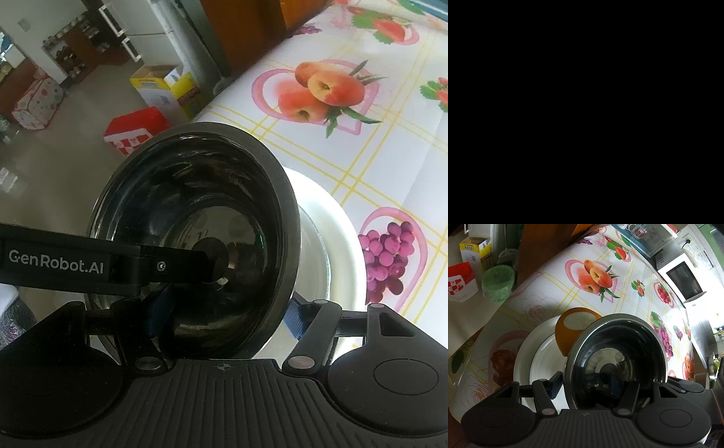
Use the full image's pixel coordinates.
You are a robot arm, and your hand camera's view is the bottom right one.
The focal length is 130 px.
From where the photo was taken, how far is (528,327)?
210 mm

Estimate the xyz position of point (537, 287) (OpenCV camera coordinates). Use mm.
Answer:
(-100, -117, 236)

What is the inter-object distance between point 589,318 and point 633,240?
80.9 cm

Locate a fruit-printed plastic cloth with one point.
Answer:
(620,296)

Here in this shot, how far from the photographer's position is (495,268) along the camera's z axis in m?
0.697

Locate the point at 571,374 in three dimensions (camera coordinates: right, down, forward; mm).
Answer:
(-12, 26, 104)

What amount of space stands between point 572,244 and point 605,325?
372 mm

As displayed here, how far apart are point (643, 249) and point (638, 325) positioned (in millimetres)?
808

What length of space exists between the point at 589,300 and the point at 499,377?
248 mm

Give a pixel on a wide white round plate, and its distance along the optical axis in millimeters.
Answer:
(528, 353), 171 millimeters

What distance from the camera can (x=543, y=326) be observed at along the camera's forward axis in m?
0.190

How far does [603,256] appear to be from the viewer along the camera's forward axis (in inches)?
14.83

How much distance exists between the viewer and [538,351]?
173mm

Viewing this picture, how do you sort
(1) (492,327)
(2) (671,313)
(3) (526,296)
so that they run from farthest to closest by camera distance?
(2) (671,313)
(3) (526,296)
(1) (492,327)

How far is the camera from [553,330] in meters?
0.196

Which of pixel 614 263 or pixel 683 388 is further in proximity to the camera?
pixel 614 263

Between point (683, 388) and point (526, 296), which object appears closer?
point (683, 388)

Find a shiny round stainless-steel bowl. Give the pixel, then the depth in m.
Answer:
[616, 348], 0.164 m

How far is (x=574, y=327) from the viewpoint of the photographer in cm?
14.1

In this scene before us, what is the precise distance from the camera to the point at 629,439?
39 millimetres
